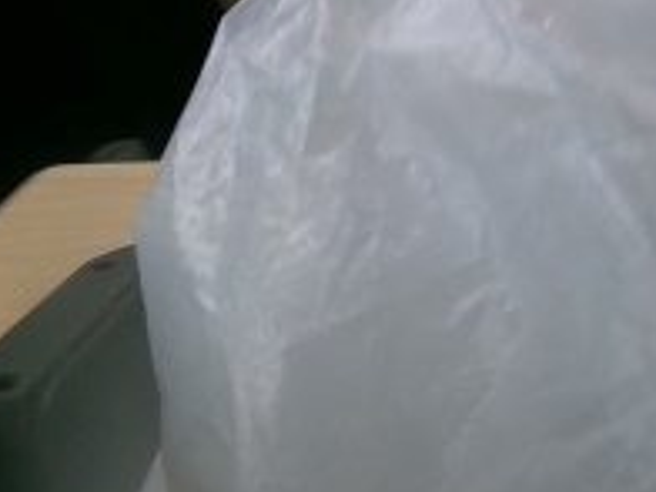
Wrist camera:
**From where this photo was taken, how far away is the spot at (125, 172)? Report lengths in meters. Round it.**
0.67m

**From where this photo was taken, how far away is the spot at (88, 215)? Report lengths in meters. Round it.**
0.64m

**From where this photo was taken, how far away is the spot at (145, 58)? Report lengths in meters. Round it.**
1.48m

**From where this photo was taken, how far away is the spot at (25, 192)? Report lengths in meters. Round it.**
0.73m

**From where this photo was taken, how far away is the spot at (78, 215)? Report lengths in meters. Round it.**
0.64m

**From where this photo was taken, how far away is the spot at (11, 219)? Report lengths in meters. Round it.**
0.70m

